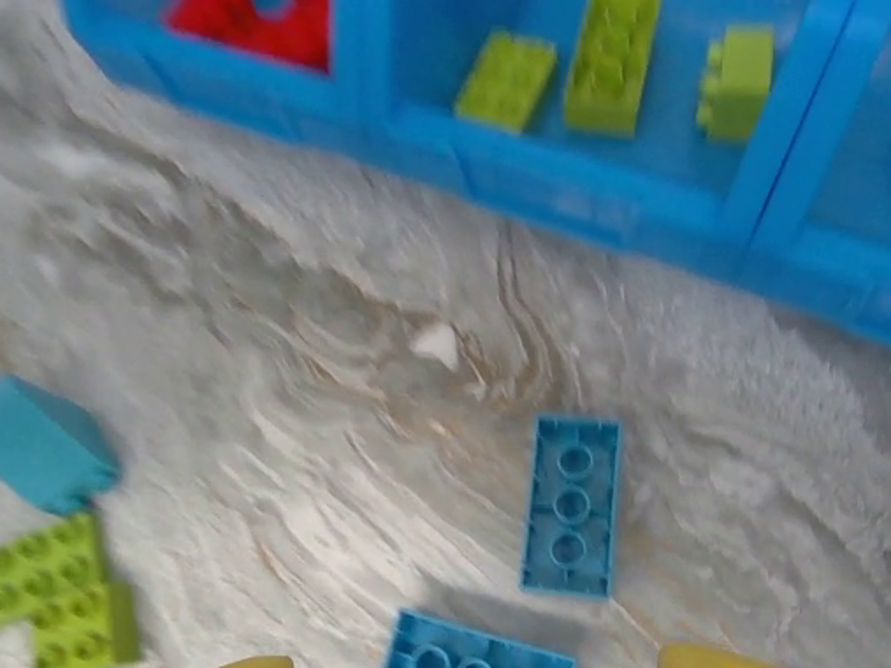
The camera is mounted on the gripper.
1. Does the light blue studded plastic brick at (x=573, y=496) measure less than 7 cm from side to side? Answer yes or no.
yes
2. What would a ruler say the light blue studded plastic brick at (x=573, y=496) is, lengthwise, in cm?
I'd put the light blue studded plastic brick at (x=573, y=496) at 6.2 cm.
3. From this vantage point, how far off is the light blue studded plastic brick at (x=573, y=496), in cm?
Somewhere near 24.6 cm.
